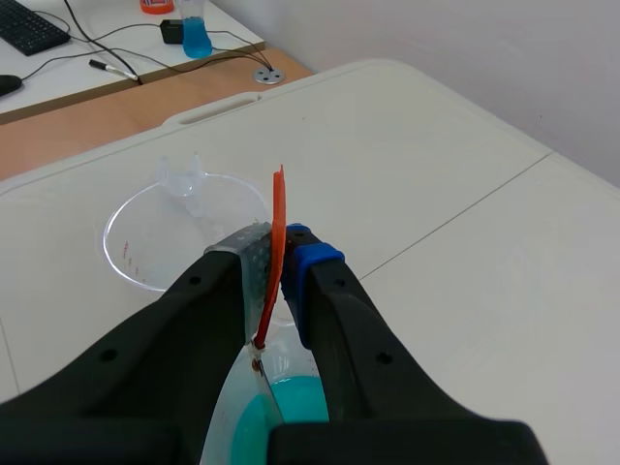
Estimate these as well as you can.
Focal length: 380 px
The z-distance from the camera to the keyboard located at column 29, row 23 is 94.0 cm.
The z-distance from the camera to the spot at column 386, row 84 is 49.6 cm.
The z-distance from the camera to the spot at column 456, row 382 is 26.3 cm.
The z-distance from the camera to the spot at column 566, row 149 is 55.0 cm.
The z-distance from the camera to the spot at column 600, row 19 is 45.2 cm.
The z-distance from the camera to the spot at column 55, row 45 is 90.8 cm.
